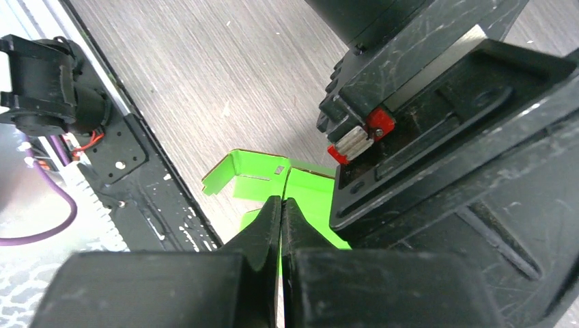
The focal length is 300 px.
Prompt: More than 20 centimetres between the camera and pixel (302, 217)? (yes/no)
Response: no

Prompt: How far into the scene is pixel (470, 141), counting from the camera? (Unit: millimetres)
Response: approximately 50 millimetres

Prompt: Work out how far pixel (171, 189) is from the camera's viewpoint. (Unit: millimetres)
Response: approximately 401 millimetres

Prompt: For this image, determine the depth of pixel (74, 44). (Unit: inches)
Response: approximately 15.9 inches

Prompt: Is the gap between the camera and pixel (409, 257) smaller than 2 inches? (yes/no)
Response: yes

